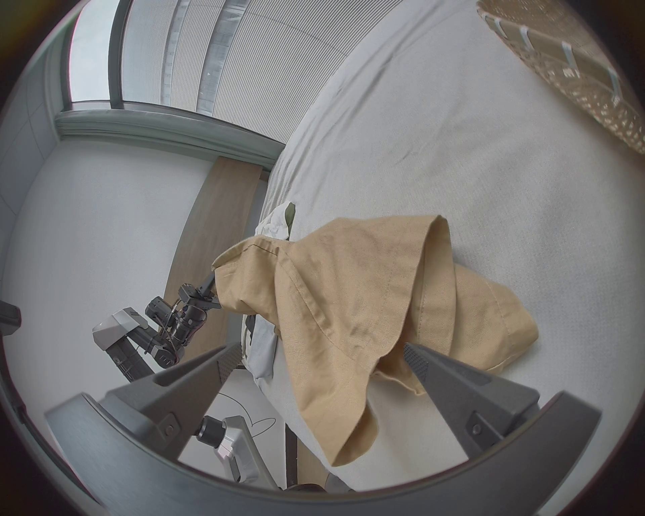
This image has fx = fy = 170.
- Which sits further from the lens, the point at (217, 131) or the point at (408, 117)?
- The point at (217, 131).
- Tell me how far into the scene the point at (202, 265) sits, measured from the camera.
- Approximately 91.3 centimetres.
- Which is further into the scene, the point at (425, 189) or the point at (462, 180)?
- The point at (425, 189).
